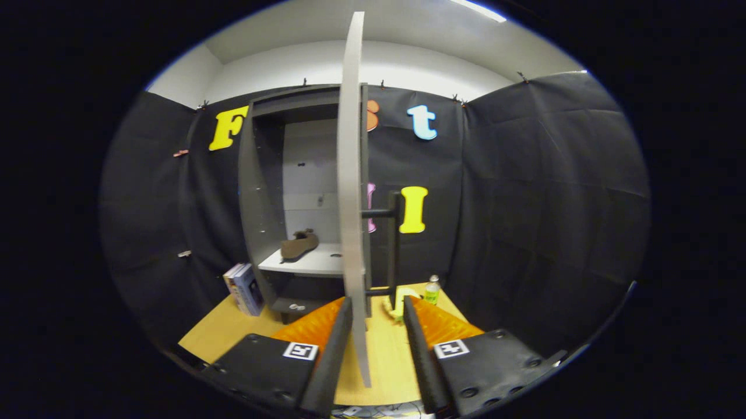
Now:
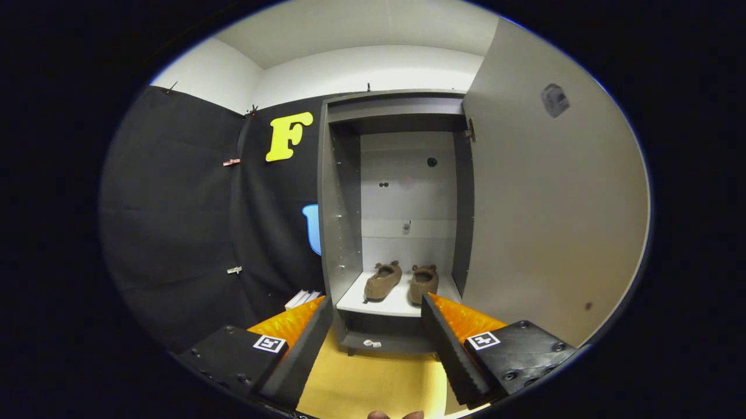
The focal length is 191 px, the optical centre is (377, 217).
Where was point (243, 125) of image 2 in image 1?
[193, 119]
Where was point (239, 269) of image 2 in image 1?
[188, 252]
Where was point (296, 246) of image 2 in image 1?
[232, 225]
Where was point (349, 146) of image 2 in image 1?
[273, 134]
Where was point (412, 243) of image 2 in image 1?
[325, 213]
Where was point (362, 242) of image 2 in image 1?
[285, 215]
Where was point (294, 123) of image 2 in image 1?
[236, 116]
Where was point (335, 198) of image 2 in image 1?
[255, 182]
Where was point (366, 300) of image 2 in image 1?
[282, 261]
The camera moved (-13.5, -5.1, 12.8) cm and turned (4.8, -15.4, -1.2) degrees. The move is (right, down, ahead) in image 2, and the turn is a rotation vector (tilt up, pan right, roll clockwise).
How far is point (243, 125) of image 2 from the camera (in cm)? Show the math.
In image 1: (193, 119)
Lens distortion: too large to triangulate
Estimated depth ≈ 83.5 cm
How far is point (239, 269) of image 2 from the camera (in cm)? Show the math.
In image 1: (188, 252)
Lens distortion: too large to triangulate
Estimated depth ≈ 87.2 cm
